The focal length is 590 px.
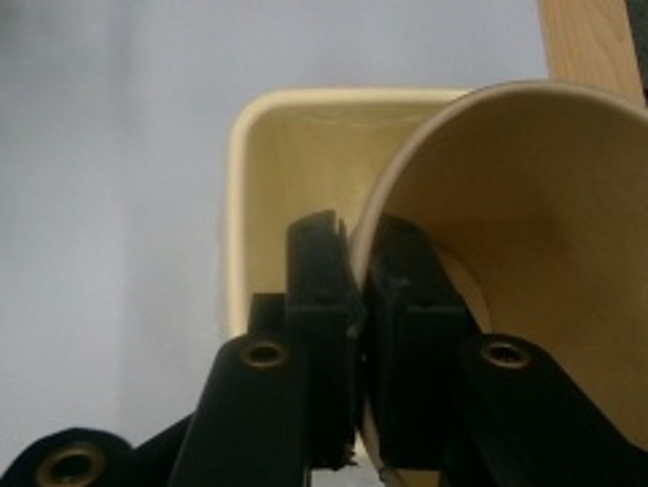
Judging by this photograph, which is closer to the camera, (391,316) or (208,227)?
(391,316)

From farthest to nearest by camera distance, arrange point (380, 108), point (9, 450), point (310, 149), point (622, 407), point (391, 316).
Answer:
point (9, 450)
point (310, 149)
point (380, 108)
point (622, 407)
point (391, 316)

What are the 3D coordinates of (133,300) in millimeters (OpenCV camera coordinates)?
(-123, 36, 369)

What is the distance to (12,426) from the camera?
34.1 centimetres

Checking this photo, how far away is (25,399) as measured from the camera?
0.345 metres

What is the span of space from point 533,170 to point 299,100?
0.139 meters

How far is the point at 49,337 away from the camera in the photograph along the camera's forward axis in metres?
0.355

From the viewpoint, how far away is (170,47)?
1.342 ft

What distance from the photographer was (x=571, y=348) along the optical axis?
16.2 centimetres

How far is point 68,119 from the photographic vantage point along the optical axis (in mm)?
385

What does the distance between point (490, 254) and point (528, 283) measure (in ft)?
0.045

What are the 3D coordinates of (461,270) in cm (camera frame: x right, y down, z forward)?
(4.3, 0.8, 18.7)

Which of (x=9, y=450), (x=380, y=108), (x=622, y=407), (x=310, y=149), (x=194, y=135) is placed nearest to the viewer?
(x=622, y=407)

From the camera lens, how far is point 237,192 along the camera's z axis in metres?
0.246

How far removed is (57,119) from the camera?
0.383 metres

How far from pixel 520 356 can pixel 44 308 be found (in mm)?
349

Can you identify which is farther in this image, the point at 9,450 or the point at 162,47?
the point at 162,47

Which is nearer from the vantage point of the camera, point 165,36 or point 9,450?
point 9,450

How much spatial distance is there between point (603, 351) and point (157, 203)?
30.2cm

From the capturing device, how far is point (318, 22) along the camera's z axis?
0.434 metres

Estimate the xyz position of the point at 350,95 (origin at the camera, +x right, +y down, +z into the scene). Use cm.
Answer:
(1.2, -6.7, 26.4)

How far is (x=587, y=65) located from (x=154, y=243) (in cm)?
38.1

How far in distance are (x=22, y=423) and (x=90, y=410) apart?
0.129 feet
